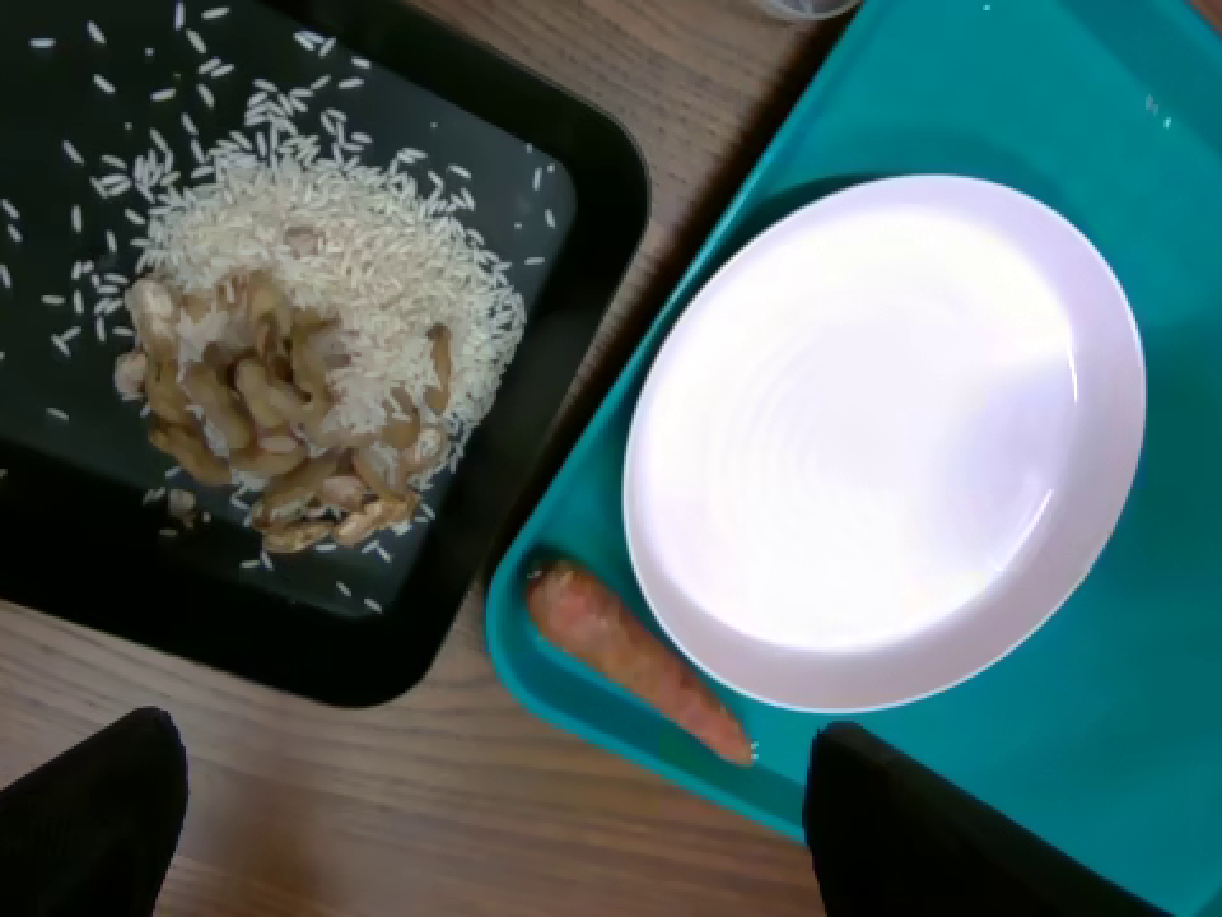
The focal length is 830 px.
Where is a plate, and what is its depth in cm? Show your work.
Location: (884, 434)
Endpoints: (680, 647), (1085, 242)
Apparent size = √((1085 − 680)² + (647 − 242)²) = 573 px
Real size ≈ 18.9 cm
Depth = focal length × real size / apparent size = 830 × 18.9 / 573 = 27.4 cm
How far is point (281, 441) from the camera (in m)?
0.248
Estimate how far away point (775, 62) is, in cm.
25.2
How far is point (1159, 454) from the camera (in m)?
0.312
